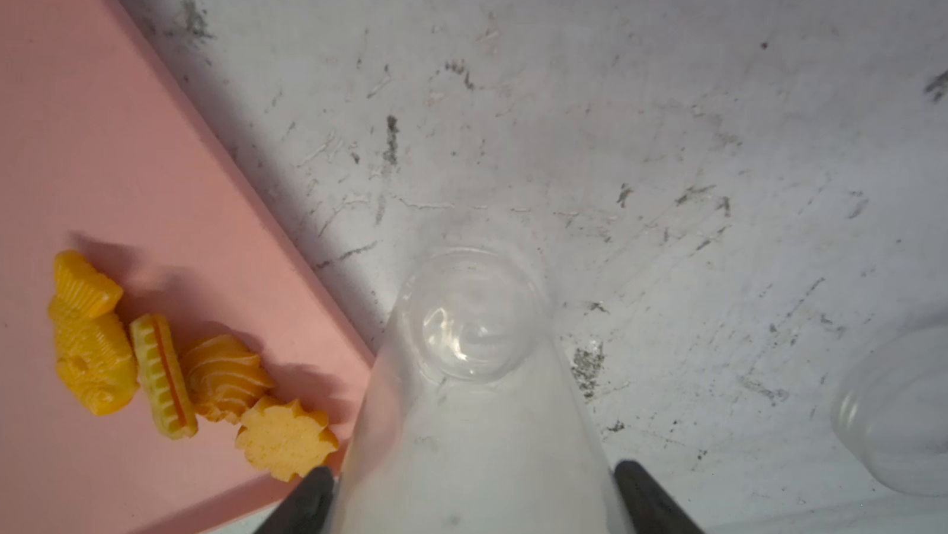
TCP to the pink tray located at x=66, y=149, side/vertical/depth components?
To get to the pink tray located at x=66, y=149: 152mm left, 55mm up and 85mm forward.
